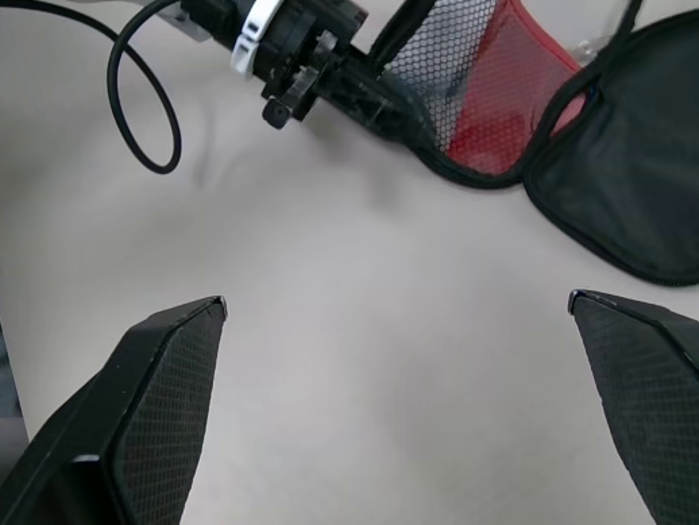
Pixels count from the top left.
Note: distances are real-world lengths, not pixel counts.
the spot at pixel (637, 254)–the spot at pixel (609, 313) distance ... 21 centimetres.
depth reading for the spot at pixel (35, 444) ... 6 centimetres.
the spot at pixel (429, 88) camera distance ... 31 centimetres.
